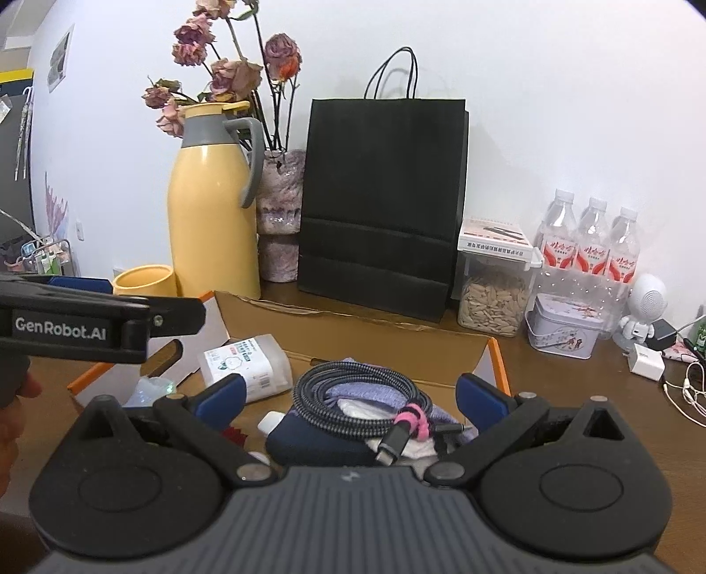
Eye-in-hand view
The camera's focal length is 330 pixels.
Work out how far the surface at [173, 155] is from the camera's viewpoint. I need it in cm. 74.8
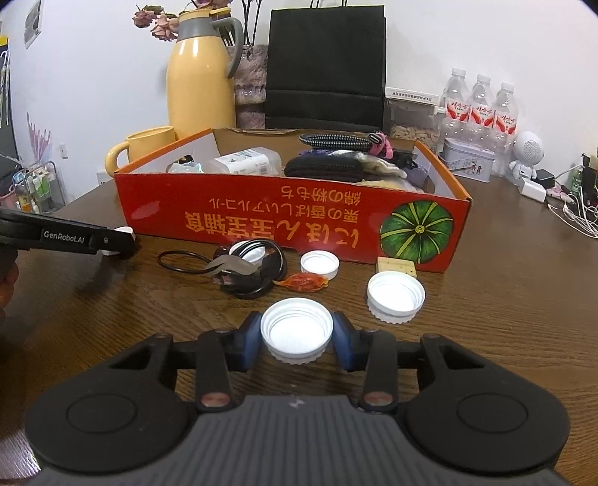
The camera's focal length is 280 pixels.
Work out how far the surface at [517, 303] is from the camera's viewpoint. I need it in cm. 18.5
